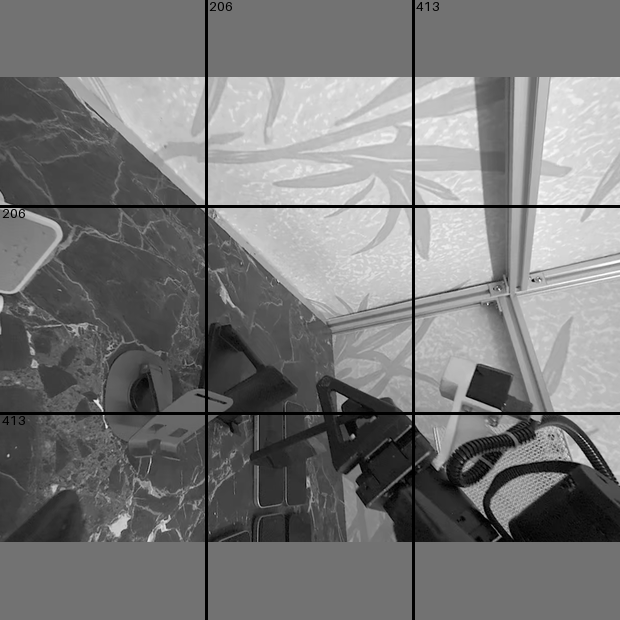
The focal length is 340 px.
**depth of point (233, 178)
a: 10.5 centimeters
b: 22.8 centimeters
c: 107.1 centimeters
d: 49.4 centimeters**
d

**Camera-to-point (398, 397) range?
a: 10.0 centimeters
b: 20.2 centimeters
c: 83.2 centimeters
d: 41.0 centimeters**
c

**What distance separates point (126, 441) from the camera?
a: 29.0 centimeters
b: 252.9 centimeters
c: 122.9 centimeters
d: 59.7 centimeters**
a

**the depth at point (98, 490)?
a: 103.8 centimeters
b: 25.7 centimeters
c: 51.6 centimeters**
b

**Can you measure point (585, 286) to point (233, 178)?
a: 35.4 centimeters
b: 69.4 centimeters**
b

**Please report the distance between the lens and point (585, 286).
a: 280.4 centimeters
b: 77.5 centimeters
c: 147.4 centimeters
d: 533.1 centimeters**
b

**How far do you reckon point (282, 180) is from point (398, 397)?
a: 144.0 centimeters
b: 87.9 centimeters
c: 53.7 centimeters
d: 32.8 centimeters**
c

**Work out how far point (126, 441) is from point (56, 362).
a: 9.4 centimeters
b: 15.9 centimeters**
a

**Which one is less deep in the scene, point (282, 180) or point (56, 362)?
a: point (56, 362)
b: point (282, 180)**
a

